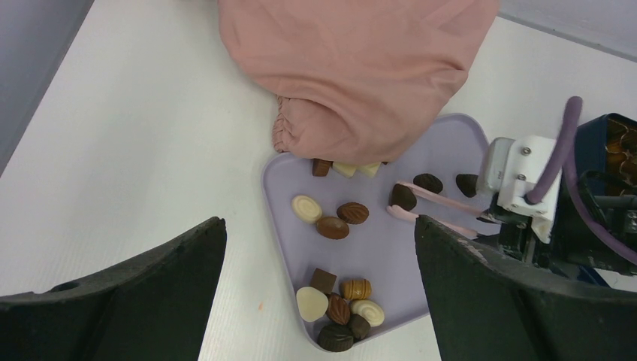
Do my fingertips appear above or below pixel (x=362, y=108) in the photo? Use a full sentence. The fingertips appear below pixel (x=362, y=108) in the photo.
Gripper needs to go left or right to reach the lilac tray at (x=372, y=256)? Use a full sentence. Horizontally, the lilac tray at (x=372, y=256) is offset from the gripper to the right.
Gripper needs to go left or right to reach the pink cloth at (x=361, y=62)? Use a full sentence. Horizontally, the pink cloth at (x=361, y=62) is offset from the gripper to the right.
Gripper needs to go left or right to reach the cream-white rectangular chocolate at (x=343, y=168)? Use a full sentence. Horizontally, the cream-white rectangular chocolate at (x=343, y=168) is offset from the gripper to the right.
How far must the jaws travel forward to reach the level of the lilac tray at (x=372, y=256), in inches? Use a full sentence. To be level with the lilac tray at (x=372, y=256), the gripper must still advance 3.5in.
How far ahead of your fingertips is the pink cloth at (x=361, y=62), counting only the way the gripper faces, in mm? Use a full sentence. The fingertips would come level with the pink cloth at (x=361, y=62) after a forward move of 283mm.
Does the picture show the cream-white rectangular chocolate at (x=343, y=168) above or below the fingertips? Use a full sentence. The cream-white rectangular chocolate at (x=343, y=168) appears above the fingertips in the picture.
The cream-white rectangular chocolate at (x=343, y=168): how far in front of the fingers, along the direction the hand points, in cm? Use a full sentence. Only counting the approach direction, the cream-white rectangular chocolate at (x=343, y=168) is forward of the fingertip plane by 17.1cm.
